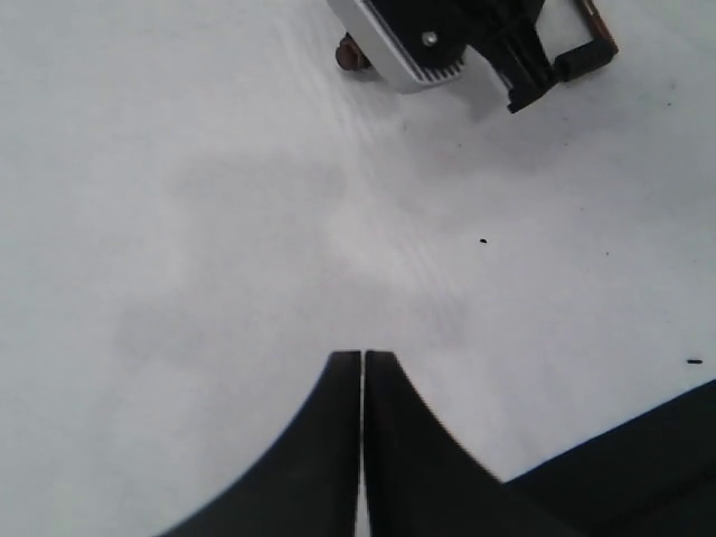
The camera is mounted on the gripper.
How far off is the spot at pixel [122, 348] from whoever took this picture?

about 0.288 m

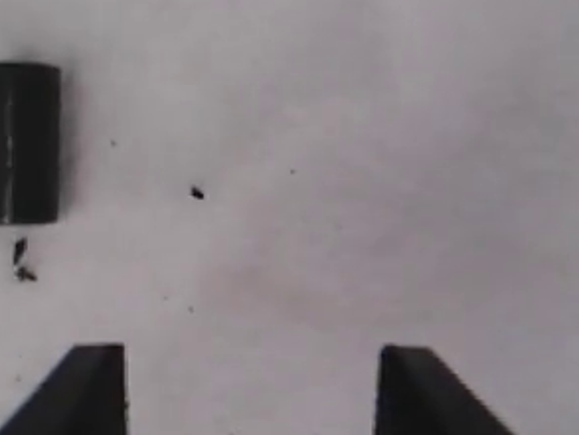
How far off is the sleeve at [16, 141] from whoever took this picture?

about 0.223 m

